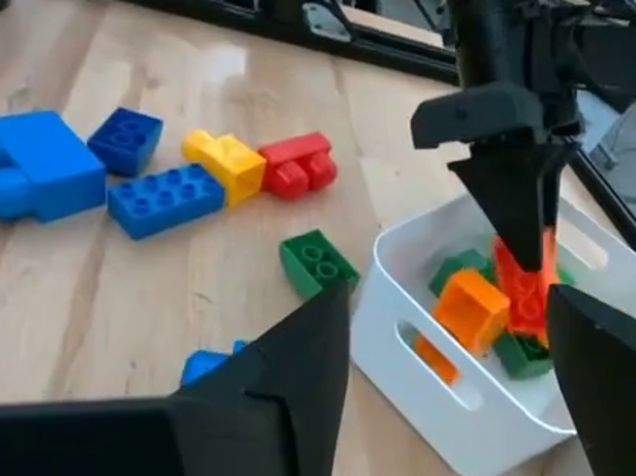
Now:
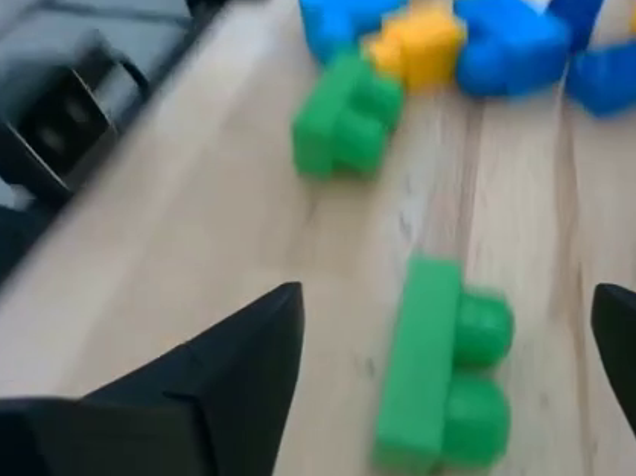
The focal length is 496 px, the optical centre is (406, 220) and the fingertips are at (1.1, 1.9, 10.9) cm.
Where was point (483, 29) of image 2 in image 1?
[10, 156]
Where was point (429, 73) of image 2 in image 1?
out of view
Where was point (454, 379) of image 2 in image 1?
out of view
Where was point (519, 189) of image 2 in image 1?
[30, 312]
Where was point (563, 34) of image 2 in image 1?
[96, 163]
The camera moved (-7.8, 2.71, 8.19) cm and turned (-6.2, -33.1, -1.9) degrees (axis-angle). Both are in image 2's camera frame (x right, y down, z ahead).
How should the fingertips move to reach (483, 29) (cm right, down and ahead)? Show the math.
Same point in image 1: (10, 156)
Lens distortion: small
With the camera's turn undone = (10, 156) rotated by (6.2, 33.1, 1.9) degrees = (358, 113)
Disparity in x = 358 - 483 = -125 px
Pixels from centre = 358 - 406 = -48 px
Depth = (focal length * move right - pixels from centre * move ahead) / disparity = (496 * (-7.8) - (-48) * 8.19) / (-125) = (-3868.8 - (-393.12)) / (-125) = -3475.68 / (-125) = 27.8 cm
Right of the camera = (x - centre x) * depth / focal length = (483 - 406) * 27.8 / 496 = 4.3 cm
Down from the camera = (y - centre y) * depth / focal length = (29 - 220) * 27.8 / 496 = -10.7 cm
From the fingertips = (right, down, depth) - fingertips = (4.3, -10.7, 27.8) - (1.1, 1.9, 10.9) = (3.2, -12.6, 16.9) cm
Would the fingertips close on that exact spot? no
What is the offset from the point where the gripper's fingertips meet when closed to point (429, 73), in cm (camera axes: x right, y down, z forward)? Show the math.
Same point in image 1: out of view, so can't triangulate
Depth ~ 27.6 cm
Right of the camera = (x - centre x) * depth / focal length = (429 - 406) * 27.6 / 496 = 1.3 cm
Down from the camera = (y - centre y) * depth / focal length = (73 - 220) * 27.6 / 496 = -8.2 cm
From the fingertips = (right, down, depth) - fingertips = (1.3, -8.2, 27.6) - (1.1, 1.9, 10.9) = (0.2, -10.1, 16.7) cm
Would the fingertips close on that exact spot? no
